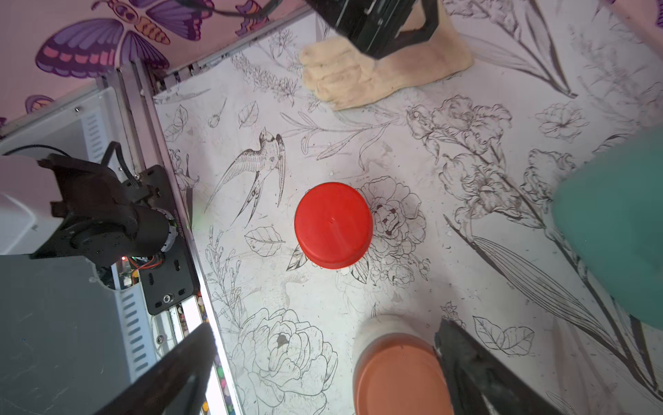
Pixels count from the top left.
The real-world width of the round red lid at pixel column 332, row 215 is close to 6.4 cm.
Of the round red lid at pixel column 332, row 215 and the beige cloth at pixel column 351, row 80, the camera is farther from the beige cloth.
